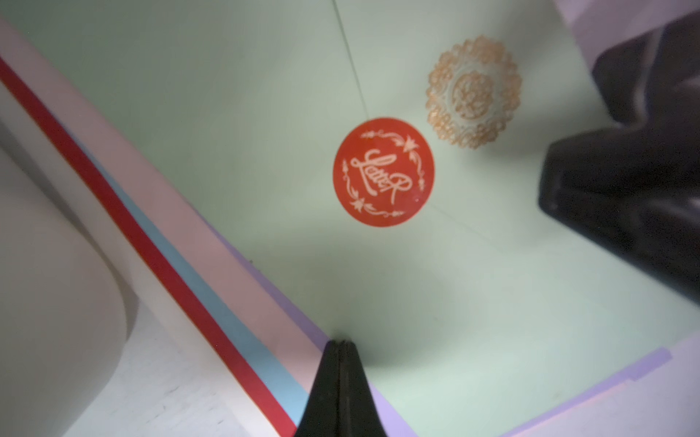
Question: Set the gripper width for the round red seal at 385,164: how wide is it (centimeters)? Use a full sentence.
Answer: For the round red seal at 385,164, the width is 3.3 centimeters.

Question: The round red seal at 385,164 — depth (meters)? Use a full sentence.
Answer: Seen from the camera, the round red seal at 385,164 lies at a depth of 0.078 meters.

